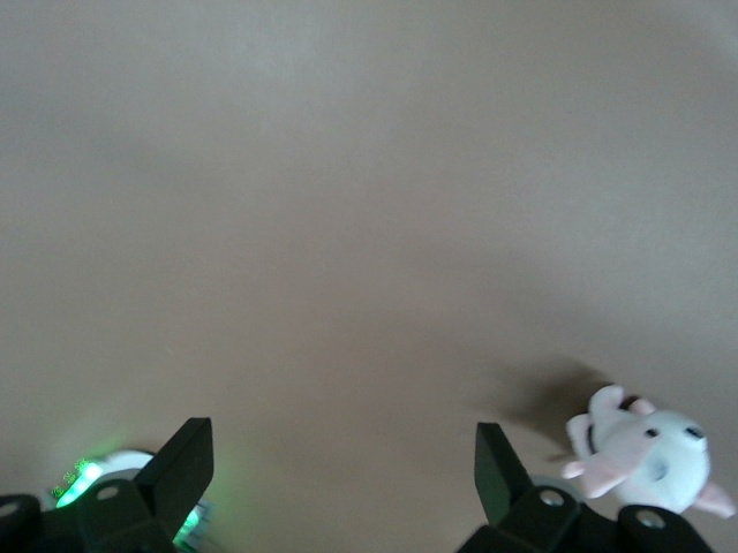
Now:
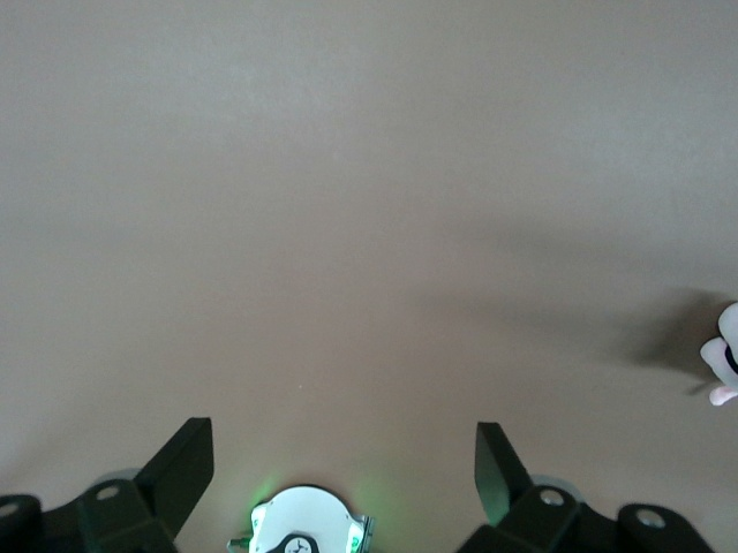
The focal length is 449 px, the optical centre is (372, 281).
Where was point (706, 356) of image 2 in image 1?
[570, 429]
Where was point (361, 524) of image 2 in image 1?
[200, 509]
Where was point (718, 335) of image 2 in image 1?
[586, 412]
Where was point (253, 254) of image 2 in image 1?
[154, 199]
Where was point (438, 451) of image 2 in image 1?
[293, 453]
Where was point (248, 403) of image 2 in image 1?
[110, 353]
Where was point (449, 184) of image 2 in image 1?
[371, 188]
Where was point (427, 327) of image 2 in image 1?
[313, 326]
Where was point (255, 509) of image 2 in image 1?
[84, 463]
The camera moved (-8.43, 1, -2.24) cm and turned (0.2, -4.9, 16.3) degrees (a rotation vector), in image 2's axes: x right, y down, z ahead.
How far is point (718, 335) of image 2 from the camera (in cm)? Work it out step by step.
Match in image 1: (586, 412)
Lens distortion: small
With the camera's turn undone = (586, 412) rotated by (-0.2, 4.9, -16.3) degrees = (666, 346)
Disparity in x = 666 - 718 = -52 px
Pixels from centre = 666 - 372 = 294 px
Depth = (focal length * move right - pixels from centre * move ahead) / disparity = (449 * (-8.43) - 294 * (-2.24)) / (-52) = (-3785.07 - (-658.56)) / (-52) = -3126.51 / (-52) = 60.1 cm
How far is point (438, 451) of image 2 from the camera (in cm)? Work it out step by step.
Match in image 1: (293, 453)
Lens distortion: small
With the camera's turn undone = (293, 453) rotated by (-0.2, 4.9, -16.3) degrees = (383, 463)
Disparity in x = 383 - 438 = -55 px
Pixels from centre = 383 - 372 = 11 px
Depth = (focal length * move right - pixels from centre * move ahead) / disparity = (449 * (-8.43) - 11 * (-2.24)) / (-55) = (-3785.07 - (-24.64)) / (-55) = -3760.43 / (-55) = 68.4 cm
